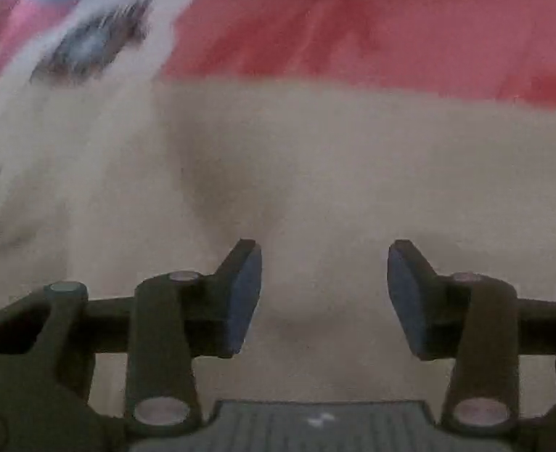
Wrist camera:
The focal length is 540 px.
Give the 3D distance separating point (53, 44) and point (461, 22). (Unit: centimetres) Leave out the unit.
38.8

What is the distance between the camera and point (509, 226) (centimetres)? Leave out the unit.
17.2

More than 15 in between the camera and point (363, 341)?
Nope

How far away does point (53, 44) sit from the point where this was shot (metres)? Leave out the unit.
0.473

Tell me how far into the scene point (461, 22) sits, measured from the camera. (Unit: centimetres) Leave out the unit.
25.6

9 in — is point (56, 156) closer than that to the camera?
Nope

